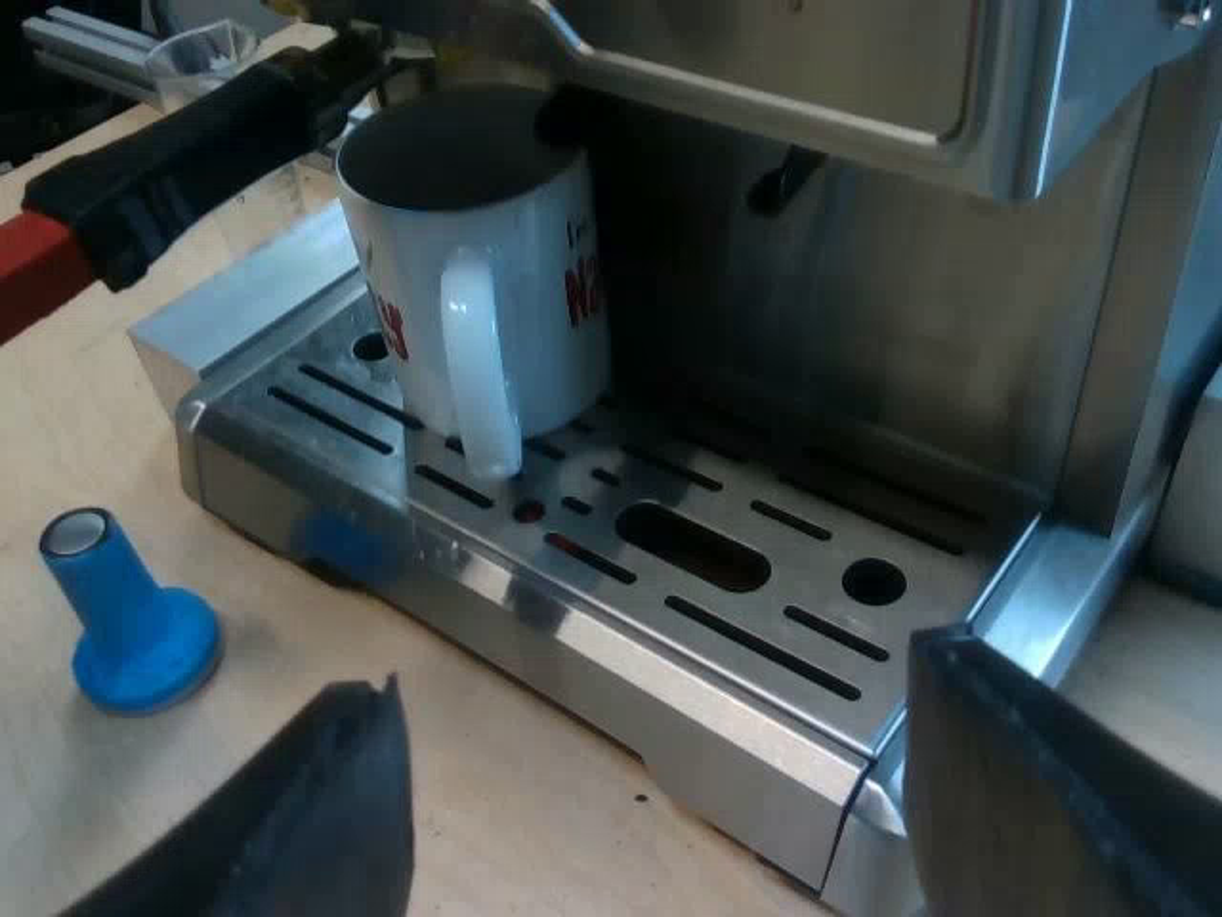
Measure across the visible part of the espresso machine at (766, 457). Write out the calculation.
Physical size: about 35.8 cm
Edges: (180, 457), (1175, 457)
Size in the image = 1175 - 180 = 995 px
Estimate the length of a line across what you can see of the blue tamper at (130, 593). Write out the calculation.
Physical size: about 7.1 cm
Edges: (108, 512), (162, 705)
Size in the image = sqrt((162 - 108)^2 + (705 - 512)^2) = 200 px
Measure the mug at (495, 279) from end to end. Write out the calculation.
Physical size: about 11.9 cm
Edges: (436, 94), (544, 431)
Size in the image = sqrt((544 - 436)^2 + (431 - 94)^2) = 354 px
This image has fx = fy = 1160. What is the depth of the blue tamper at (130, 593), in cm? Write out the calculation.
Distance from the camera = focal length * physical size / size in the image = 1160 * 7.1 / 200 = 41.2 cm
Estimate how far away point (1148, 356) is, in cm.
32.5
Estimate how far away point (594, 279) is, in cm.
39.6
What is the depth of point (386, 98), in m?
0.43
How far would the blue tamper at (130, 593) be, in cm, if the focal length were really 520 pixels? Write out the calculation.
Distance from the camera = focal length * physical size / size in the image = 520 * 7.1 / 200 = 18.5 cm
